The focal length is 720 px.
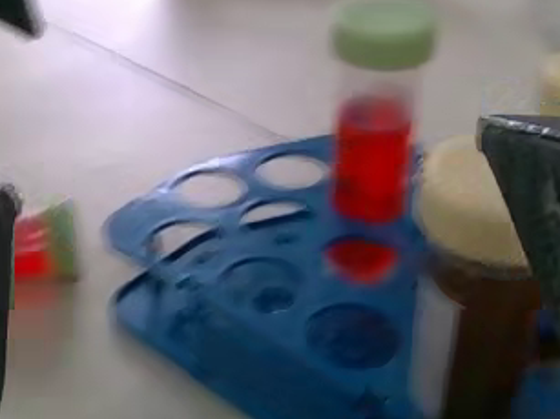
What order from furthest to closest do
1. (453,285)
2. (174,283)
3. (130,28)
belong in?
(130,28) → (174,283) → (453,285)

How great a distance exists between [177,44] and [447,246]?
1.152 feet

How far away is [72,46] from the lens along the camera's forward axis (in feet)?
1.54

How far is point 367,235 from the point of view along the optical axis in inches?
10.76

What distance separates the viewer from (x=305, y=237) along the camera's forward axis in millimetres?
271

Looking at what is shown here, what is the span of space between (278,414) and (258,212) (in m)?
0.08

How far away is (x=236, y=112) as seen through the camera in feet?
1.36

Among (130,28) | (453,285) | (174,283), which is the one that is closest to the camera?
(453,285)

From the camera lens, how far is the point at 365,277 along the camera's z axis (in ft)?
0.84

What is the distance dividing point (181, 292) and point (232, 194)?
0.07 meters

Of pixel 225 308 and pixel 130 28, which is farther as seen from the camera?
pixel 130 28

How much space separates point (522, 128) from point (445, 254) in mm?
92

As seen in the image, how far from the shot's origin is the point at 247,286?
0.25 metres

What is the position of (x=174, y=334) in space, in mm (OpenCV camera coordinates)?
(-37, 43, 251)

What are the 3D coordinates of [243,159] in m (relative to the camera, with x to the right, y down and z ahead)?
(-0.017, -0.023, 0.329)

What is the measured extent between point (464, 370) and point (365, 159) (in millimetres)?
95

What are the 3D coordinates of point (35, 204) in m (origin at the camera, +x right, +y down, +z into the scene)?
(-0.110, -0.002, 0.314)

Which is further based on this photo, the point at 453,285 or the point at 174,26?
the point at 174,26

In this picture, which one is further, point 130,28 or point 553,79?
point 130,28

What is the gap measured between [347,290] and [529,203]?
0.519 ft

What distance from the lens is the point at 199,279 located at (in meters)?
0.25

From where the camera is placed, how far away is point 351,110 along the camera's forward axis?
10.30 inches

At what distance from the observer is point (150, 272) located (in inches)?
10.38
